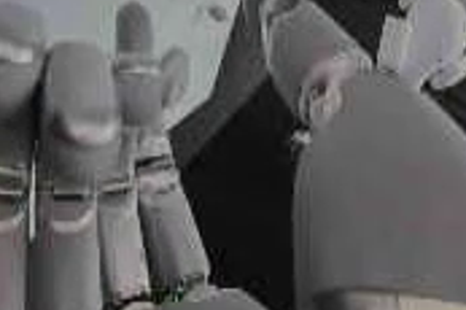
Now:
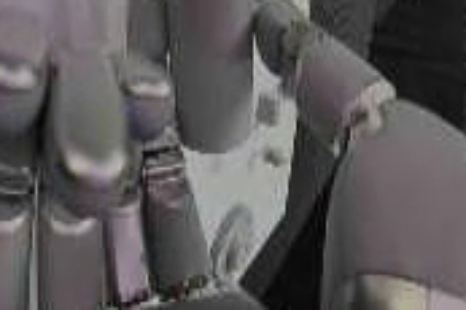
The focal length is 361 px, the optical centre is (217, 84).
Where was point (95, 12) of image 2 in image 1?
out of view
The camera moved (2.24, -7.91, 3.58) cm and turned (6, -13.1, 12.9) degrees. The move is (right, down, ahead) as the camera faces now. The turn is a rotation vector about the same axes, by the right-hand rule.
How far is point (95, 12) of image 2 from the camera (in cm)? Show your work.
In image 1: out of view, so can't triangulate
Depth by eye ~ 15.0 cm
